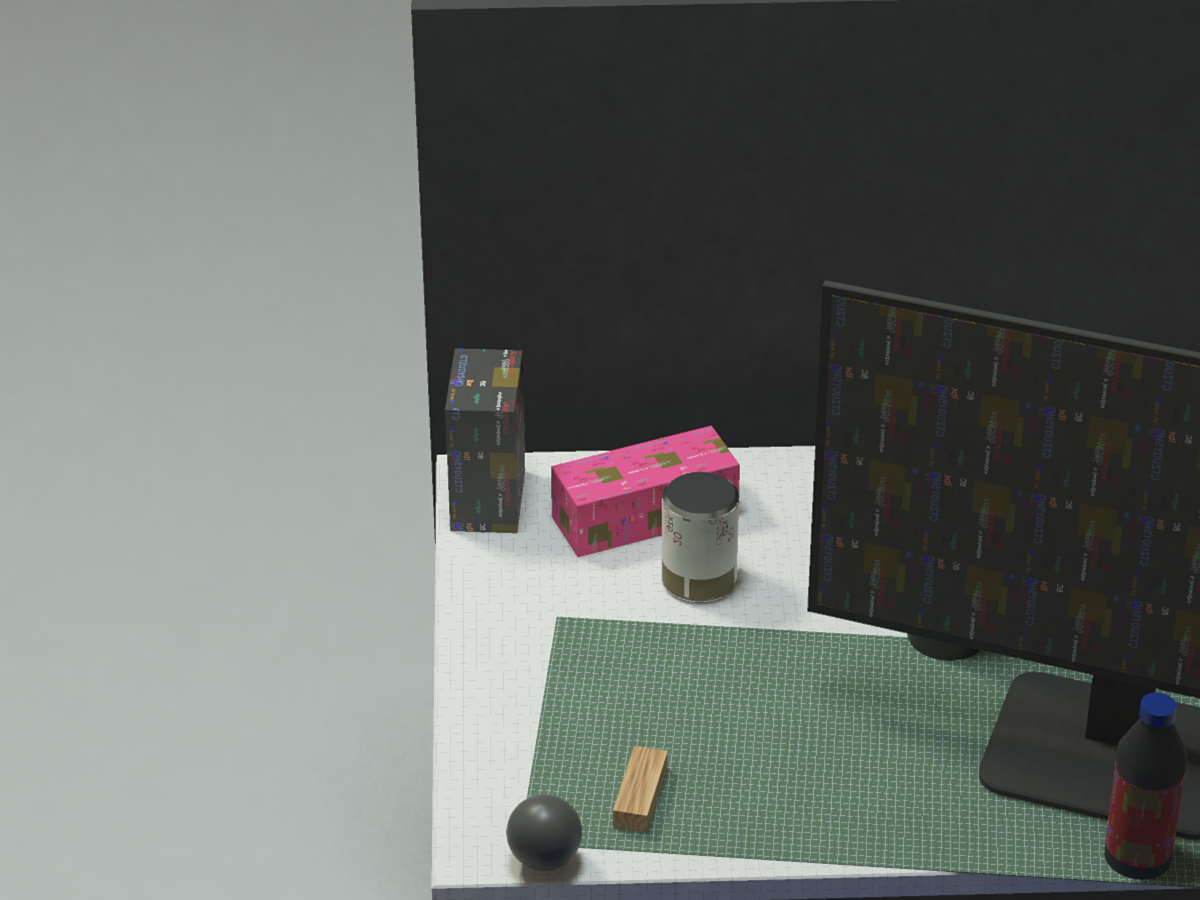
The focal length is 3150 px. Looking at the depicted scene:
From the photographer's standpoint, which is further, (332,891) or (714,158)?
(332,891)

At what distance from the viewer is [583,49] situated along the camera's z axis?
10.156 ft

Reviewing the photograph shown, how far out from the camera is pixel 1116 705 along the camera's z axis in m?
2.85

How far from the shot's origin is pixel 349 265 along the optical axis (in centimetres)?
514.4

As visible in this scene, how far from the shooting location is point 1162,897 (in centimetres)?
383.4

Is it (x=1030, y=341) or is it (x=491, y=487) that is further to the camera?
(x=491, y=487)

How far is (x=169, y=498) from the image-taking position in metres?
4.65

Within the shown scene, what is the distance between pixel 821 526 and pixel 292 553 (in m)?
1.83

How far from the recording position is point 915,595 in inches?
111.83

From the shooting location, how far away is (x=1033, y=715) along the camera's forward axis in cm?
290.9

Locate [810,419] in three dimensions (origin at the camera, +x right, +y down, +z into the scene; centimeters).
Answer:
(22.6, -3.3, 337.9)

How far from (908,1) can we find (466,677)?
0.79 m

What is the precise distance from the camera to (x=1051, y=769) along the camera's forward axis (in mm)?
2850

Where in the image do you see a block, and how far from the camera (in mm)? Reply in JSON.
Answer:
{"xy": [640, 789], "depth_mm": 2815}

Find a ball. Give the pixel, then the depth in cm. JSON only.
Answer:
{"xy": [544, 832], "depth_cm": 272.1}

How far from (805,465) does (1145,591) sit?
1.843 ft

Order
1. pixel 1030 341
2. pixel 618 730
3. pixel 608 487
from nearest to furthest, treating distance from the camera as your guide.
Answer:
pixel 1030 341, pixel 618 730, pixel 608 487

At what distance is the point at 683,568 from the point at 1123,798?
0.53 metres

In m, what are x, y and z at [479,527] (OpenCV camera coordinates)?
(-0.120, 0.077, 3.142)
